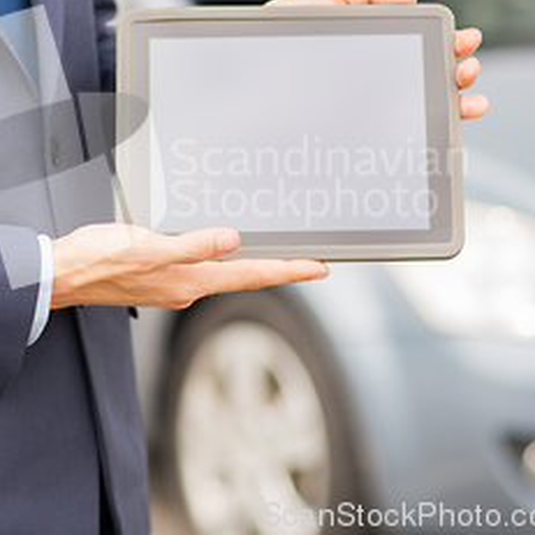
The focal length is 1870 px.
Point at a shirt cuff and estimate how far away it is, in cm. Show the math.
Position in the image: (42, 290)
Opposite edges: (33, 343), (49, 239)
Size in the image = √((49 - 33)² + (343 - 239)²) = 105 px
Physical size ≈ 7.2 cm
Depth = focal length × physical size / size in the image = 1870 × 7.2 / 105 = 128.2 cm
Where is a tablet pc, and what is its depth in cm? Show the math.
Position in the image: (292, 130)
Opposite edges: (121, 103), (459, 149)
Size in the image = √((459 - 121)² + (149 - 103)²) = 341 px
Physical size ≈ 25.0 cm
Depth = focal length × physical size / size in the image = 1870 × 25.0 / 341 = 137.1 cm
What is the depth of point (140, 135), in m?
1.353
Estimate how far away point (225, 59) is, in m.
1.382
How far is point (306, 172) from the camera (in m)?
1.367
